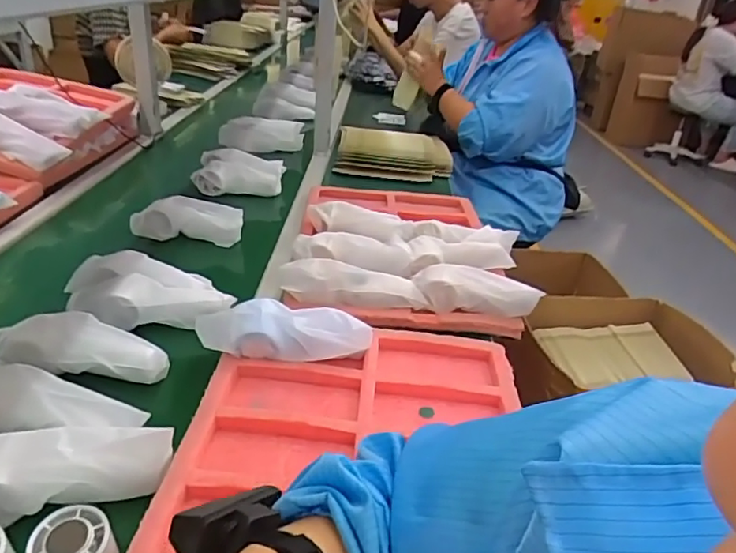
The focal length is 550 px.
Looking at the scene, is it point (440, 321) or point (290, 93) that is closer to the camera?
point (440, 321)

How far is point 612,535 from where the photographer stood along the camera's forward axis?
0.668 feet

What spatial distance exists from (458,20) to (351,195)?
1.318 m

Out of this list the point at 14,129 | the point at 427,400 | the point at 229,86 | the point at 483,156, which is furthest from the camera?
the point at 229,86

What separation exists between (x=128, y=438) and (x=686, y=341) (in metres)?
1.188

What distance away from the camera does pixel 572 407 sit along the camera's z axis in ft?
0.937

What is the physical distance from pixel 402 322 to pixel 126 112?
0.947 m

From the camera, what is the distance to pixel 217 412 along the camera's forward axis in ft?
1.805

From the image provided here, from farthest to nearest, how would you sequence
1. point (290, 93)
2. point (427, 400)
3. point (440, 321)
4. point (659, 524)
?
point (290, 93) > point (440, 321) > point (427, 400) > point (659, 524)

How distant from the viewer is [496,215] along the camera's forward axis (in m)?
1.504

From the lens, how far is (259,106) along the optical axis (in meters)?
1.622

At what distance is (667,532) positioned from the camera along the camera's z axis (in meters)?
0.191

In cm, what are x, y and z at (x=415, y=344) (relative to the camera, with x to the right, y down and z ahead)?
(5.9, 8.5, 68.7)

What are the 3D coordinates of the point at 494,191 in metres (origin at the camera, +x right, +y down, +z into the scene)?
(0.356, -0.239, 1.556)

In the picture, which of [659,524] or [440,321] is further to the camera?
[440,321]

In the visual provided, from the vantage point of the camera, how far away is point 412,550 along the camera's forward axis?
0.321 metres

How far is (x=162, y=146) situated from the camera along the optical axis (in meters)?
1.504

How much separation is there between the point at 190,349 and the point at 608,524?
0.594 metres

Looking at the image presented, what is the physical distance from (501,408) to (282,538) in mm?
346

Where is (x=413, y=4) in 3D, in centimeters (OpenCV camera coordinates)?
(18.2, -107.8, 218.6)

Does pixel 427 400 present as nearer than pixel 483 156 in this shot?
Yes

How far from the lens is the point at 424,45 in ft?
4.824

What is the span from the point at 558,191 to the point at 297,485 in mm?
1366
